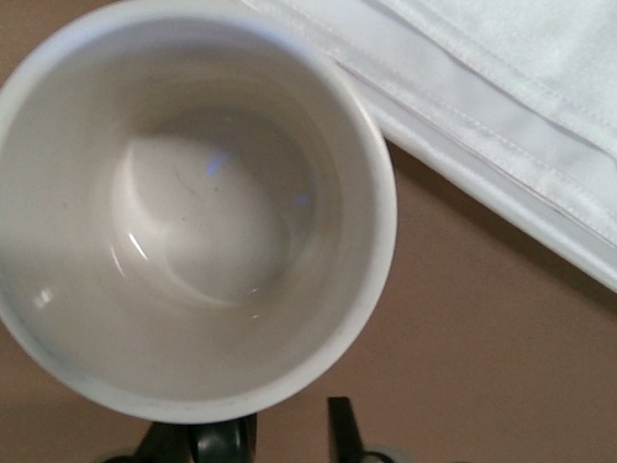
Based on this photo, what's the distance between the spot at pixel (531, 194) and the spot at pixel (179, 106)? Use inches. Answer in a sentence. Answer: The straight-line distance between the spot at pixel (531, 194) and the spot at pixel (179, 106) is 5.8 inches.
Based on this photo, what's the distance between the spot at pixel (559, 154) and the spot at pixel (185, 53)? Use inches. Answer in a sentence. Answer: The straight-line distance between the spot at pixel (559, 154) and the spot at pixel (185, 53) is 6.3 inches.
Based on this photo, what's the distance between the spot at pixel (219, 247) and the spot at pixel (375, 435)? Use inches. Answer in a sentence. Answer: The straight-line distance between the spot at pixel (219, 247) and the spot at pixel (375, 435) is 4.6 inches.
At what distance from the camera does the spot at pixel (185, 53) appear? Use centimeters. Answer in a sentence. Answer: The spot at pixel (185, 53) appears at a camera distance of 12.9 centimeters.
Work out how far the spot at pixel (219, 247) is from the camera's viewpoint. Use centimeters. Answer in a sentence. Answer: From the viewpoint of this photo, the spot at pixel (219, 247) is 18.5 centimeters away.
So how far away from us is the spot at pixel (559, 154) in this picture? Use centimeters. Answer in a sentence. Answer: The z-distance from the camera to the spot at pixel (559, 154) is 20.5 centimeters.
